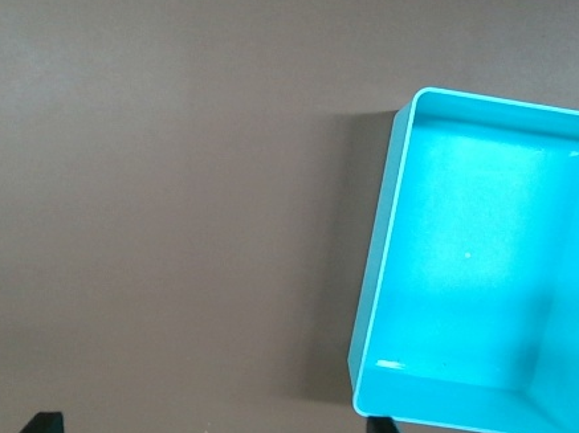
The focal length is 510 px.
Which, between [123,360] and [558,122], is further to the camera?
[123,360]

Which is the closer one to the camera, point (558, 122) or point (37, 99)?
point (558, 122)

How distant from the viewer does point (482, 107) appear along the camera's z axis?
19.59 inches

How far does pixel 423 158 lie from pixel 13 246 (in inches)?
18.70

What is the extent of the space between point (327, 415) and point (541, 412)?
0.763 feet

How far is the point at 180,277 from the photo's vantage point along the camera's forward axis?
22.89 inches

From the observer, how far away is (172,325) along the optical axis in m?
0.59

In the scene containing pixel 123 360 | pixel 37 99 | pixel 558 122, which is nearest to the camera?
pixel 558 122

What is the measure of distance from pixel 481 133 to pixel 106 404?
535mm

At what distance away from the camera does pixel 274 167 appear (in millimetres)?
573

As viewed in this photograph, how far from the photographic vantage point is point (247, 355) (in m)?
0.60

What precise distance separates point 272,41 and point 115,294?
33.4 centimetres

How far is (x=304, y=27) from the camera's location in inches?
21.99

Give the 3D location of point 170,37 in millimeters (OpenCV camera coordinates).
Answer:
(-129, -193, 552)

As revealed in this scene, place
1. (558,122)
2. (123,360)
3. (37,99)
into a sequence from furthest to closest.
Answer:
(123,360) → (37,99) → (558,122)

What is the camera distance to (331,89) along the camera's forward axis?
0.57 meters

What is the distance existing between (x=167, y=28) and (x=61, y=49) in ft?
0.39

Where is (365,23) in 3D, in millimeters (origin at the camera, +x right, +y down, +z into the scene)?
(80, -206, 561)

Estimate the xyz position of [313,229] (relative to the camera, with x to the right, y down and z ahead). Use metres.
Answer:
(0.026, 0.015, 0.583)

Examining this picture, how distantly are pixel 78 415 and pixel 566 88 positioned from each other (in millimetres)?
672

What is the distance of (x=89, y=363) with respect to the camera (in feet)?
1.93

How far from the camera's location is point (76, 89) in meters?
0.55
